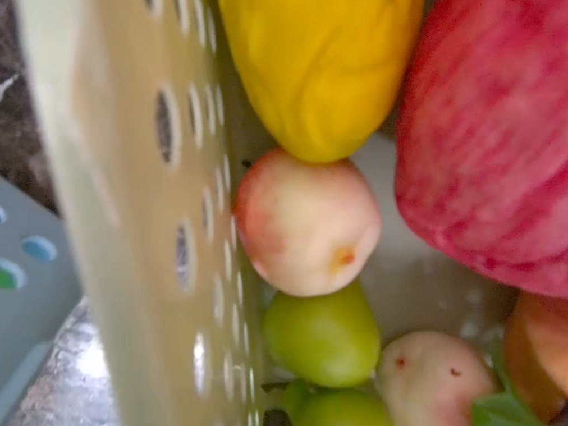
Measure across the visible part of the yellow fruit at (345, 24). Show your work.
Physical span ~ 3.7 cm
Edge pixels: (223, 24), (420, 24)
Apparent span = 420 - 223 = 197 px
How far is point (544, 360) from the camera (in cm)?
9.4
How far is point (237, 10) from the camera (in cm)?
6.7
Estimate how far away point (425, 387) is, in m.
0.105
